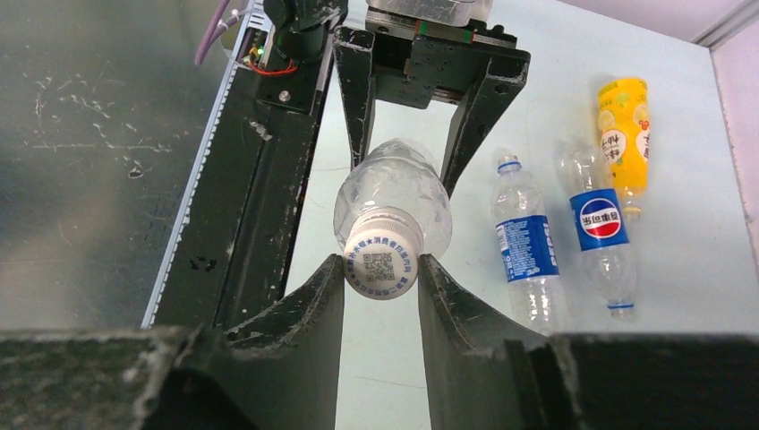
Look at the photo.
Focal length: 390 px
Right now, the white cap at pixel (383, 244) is 0.4 in from the gripper tips.
